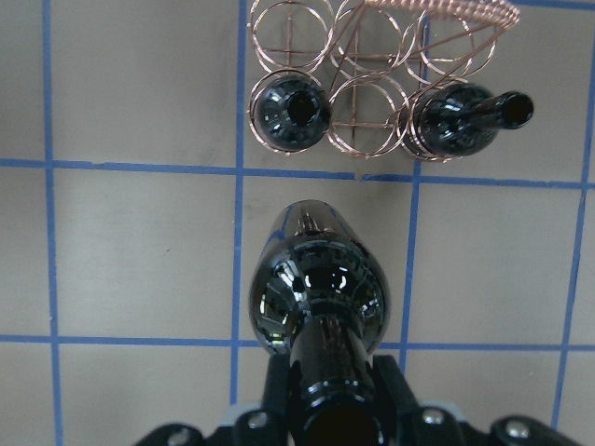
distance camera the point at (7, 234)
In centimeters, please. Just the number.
57.1
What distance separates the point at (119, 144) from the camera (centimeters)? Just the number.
56.3
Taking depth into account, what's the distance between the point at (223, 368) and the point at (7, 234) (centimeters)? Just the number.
33.8
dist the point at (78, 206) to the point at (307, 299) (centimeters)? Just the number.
48.2
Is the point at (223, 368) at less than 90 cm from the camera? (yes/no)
Yes
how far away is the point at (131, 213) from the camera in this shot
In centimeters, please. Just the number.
57.5
